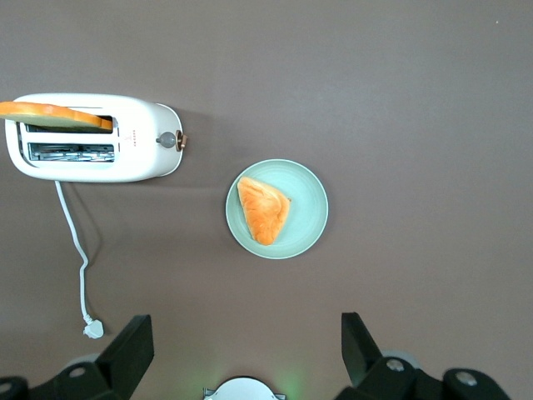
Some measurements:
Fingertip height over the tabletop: 49.1cm.
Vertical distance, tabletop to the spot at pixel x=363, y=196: 0.0cm.
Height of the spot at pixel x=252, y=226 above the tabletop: 3.8cm.
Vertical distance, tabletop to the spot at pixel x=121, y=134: 16.1cm.
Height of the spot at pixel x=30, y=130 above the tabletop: 14.8cm.
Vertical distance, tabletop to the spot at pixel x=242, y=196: 3.6cm.
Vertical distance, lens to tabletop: 63.5cm.
